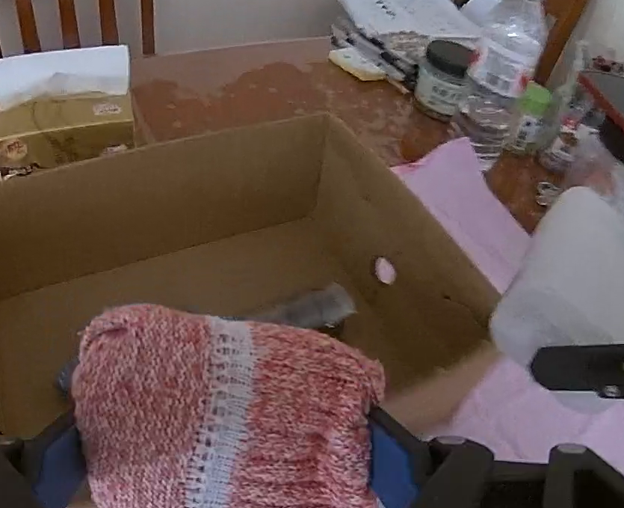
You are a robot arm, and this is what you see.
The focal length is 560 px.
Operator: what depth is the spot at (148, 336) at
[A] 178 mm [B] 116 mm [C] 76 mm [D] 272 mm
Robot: [B]
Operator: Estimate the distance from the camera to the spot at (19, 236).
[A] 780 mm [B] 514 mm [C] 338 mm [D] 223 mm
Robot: [C]
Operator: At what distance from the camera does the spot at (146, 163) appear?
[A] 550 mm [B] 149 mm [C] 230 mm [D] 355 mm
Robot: [D]
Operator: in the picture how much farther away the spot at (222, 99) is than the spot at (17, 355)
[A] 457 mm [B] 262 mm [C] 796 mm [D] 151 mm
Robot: [B]
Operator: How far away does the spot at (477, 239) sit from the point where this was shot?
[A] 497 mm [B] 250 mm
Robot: [A]
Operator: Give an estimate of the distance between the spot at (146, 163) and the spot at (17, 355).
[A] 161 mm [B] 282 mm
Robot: [A]
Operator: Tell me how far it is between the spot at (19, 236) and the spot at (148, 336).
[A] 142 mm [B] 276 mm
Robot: [B]
